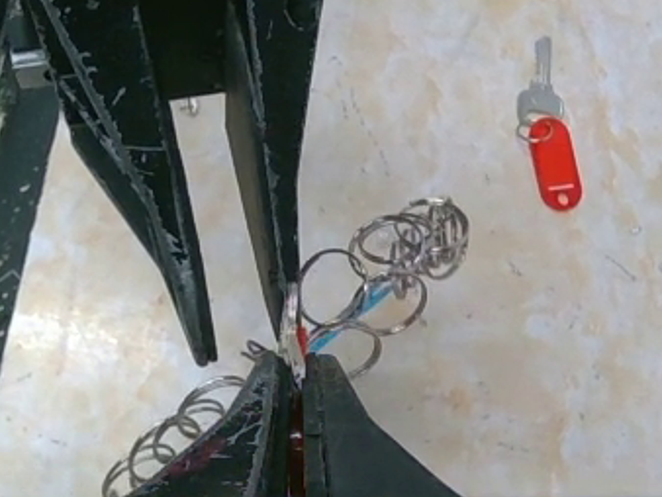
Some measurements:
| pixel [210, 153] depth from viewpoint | 37.2 cm |
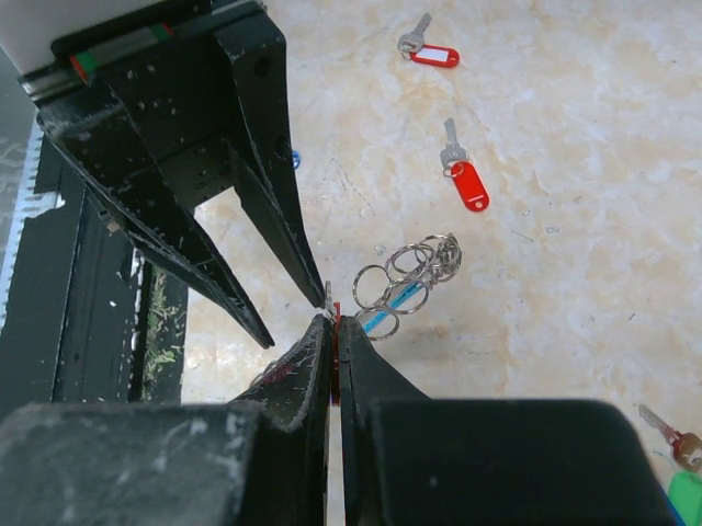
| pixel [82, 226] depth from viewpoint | 38.1 cm |
